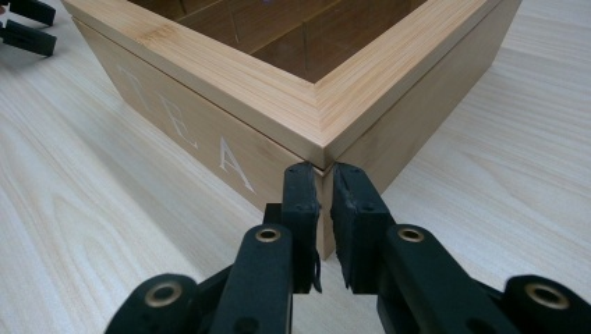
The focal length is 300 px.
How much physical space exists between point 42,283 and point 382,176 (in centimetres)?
19.8

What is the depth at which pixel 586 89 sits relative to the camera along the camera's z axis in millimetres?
230

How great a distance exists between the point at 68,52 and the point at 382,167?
384 mm

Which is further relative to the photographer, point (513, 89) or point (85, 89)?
point (85, 89)

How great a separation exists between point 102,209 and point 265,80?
16.1cm

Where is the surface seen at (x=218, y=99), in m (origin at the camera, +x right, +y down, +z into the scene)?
(-0.028, -0.025, 0.111)

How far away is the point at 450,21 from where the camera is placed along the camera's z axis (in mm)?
129

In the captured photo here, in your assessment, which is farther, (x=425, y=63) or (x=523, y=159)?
(x=523, y=159)

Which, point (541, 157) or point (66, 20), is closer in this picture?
point (541, 157)

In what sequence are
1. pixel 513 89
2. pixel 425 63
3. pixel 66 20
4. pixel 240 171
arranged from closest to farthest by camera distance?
pixel 425 63 < pixel 240 171 < pixel 513 89 < pixel 66 20

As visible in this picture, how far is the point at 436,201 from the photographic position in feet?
0.589

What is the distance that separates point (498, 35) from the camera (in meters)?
0.218

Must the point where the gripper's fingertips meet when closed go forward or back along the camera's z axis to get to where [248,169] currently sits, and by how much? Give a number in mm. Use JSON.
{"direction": "forward", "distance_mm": 39}

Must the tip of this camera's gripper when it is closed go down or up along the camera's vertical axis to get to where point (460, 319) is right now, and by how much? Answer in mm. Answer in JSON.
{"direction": "down", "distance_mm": 17}

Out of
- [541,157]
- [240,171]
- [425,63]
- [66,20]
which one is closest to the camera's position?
[425,63]

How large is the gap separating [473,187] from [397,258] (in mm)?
150

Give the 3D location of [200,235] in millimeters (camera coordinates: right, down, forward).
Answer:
(-56, 41, 179)

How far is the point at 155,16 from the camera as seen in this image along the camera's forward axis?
166 mm

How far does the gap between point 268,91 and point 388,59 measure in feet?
0.145

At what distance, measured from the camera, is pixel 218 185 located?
0.201 m

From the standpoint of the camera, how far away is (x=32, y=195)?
0.209m

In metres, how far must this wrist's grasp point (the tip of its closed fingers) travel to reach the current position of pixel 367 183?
0.032

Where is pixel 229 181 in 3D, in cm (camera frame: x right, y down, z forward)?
(-4.2, 1.0, 19.3)

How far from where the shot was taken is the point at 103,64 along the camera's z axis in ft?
0.776

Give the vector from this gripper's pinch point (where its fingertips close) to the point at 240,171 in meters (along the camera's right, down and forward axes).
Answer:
(-0.039, -0.004, 0.054)

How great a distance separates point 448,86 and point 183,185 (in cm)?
17.8

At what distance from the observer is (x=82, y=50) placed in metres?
0.345
